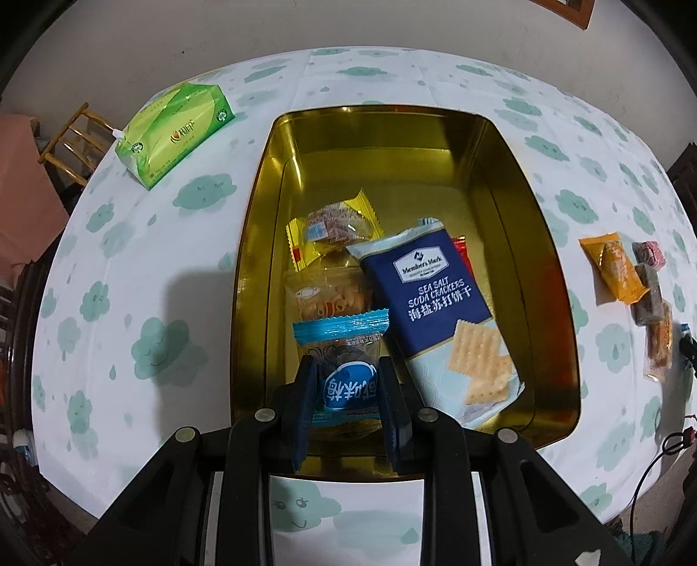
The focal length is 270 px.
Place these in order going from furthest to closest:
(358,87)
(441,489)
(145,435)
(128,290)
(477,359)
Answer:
(358,87) > (128,290) > (145,435) > (477,359) > (441,489)

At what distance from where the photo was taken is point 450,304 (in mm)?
132

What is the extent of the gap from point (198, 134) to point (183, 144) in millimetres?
21

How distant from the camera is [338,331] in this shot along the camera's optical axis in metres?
0.114

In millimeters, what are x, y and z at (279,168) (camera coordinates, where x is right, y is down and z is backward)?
(-52, -96, -182)

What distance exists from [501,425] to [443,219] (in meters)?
0.150

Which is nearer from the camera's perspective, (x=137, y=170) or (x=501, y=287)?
(x=501, y=287)

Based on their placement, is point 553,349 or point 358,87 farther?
point 358,87

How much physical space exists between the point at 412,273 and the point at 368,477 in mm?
101

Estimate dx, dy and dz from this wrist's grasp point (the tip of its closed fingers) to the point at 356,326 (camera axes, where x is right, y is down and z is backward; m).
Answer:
(0.004, -0.021, 0.016)

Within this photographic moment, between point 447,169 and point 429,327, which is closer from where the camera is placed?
point 429,327

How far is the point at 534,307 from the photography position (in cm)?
14.4

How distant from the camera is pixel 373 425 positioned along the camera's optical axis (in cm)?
12.8

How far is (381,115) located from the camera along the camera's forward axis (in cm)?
17.4

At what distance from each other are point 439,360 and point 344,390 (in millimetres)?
50

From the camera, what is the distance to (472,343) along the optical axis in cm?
12.4

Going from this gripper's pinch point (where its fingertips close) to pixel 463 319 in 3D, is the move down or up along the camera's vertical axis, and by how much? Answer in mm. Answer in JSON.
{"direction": "up", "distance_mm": 23}

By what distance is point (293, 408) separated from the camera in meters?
0.080

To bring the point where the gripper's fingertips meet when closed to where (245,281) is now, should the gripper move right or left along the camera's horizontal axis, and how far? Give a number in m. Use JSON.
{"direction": "left", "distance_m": 0.052}

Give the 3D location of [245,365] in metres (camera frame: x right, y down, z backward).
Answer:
(-0.050, 0.034, -0.121)

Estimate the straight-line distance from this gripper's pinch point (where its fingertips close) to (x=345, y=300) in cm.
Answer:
3.7

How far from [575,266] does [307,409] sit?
0.768 ft

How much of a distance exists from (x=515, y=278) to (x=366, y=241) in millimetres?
111

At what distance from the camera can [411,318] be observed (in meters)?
0.130

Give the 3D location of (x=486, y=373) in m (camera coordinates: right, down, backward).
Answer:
(0.070, 0.039, -0.118)

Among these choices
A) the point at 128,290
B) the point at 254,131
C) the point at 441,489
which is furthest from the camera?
the point at 254,131

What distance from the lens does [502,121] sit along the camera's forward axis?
9.13 inches
